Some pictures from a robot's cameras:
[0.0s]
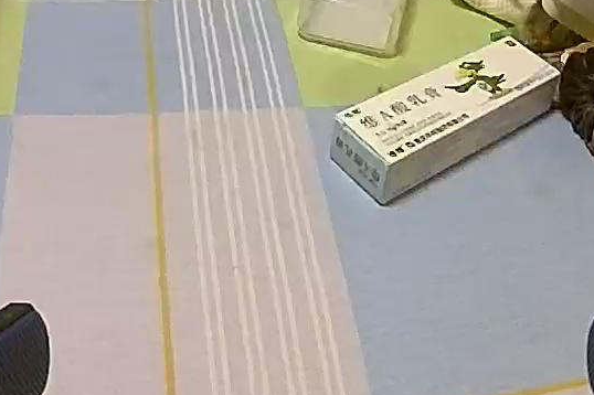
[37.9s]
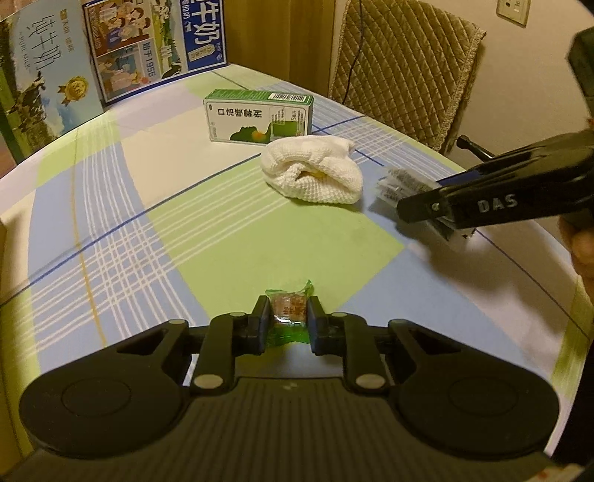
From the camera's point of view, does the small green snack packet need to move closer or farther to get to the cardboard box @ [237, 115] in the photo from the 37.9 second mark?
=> farther
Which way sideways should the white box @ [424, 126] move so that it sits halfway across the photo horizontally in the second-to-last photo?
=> left
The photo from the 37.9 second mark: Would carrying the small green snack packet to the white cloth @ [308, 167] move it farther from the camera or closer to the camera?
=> farther
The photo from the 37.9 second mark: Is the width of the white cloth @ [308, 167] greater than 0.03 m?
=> yep
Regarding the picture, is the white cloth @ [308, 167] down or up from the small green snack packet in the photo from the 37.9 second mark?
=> up
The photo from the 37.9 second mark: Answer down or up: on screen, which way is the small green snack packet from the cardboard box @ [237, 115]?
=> down
